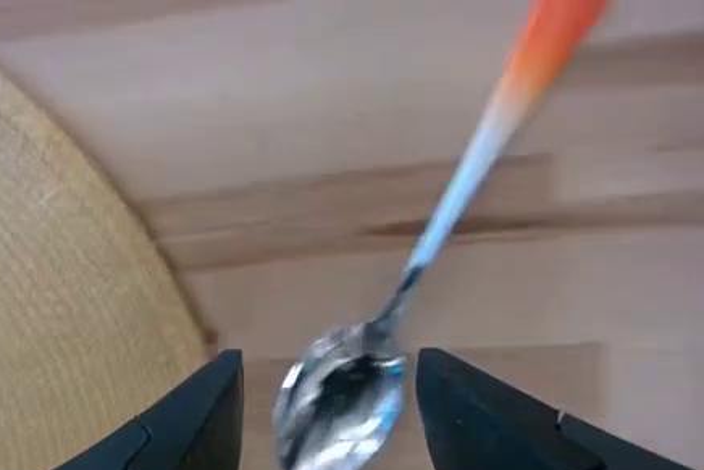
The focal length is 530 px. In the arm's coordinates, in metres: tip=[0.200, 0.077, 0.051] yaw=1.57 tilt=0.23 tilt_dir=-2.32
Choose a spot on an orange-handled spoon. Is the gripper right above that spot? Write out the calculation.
Orange-handled spoon: at (335, 415)
Going straight down, the gripper lands at: (360, 299)
Gap right in the image ≈ -0.007 m
Gap up in the image ≈ -0.038 m
Image right, in the arm's axes = (cos(yaw), sin(yaw)) = (cos(1.57), sin(1.57)) = (0.001, 1.000)
Image up, in the arm's axes = (-sin(yaw), cos(yaw)) = (-1.000, 0.001)
Move = gap right × image right + gap up × image up = -0.007 × (0.001, 1.000) + (-0.038) × (-1.000, 0.001) = (0.038, -0.007) m
Goal = tip + move = (0.200, 0.077) + (0.038, -0.007) = (0.238, 0.070) m
Length of the move = √(0.038² + (-0.007)²) = 0.039 m
Lined up (within 0.02 m)? 0.039 ≥ 0.02, so no
